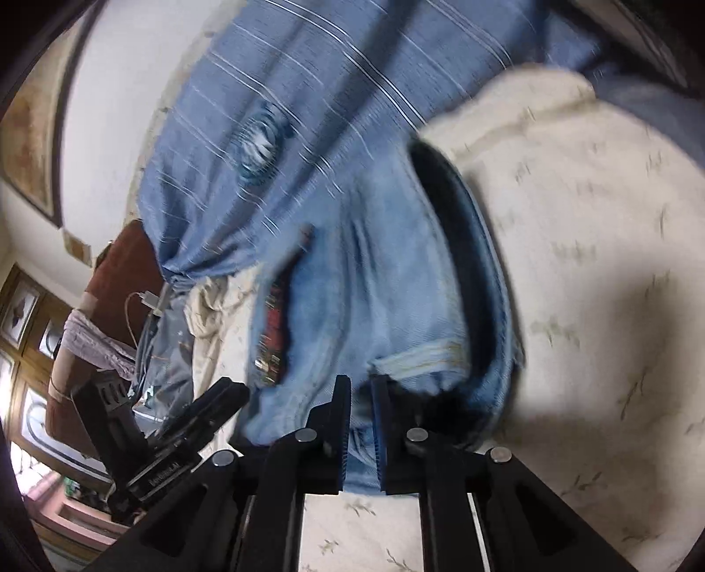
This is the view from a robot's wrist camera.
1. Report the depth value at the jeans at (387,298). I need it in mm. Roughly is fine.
Approximately 142 mm.
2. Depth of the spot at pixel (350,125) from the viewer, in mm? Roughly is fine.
Approximately 325 mm.
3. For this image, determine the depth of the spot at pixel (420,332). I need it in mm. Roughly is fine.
Approximately 118 mm.
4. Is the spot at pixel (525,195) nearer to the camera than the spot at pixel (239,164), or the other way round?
The spot at pixel (525,195).
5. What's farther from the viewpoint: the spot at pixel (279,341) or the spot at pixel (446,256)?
The spot at pixel (279,341).
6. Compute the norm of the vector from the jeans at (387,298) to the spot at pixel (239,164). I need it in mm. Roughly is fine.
Approximately 449 mm.
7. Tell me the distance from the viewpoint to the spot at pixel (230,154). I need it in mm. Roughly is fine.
Approximately 421 mm.
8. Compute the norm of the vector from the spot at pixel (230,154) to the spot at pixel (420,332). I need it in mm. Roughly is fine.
Approximately 514 mm.
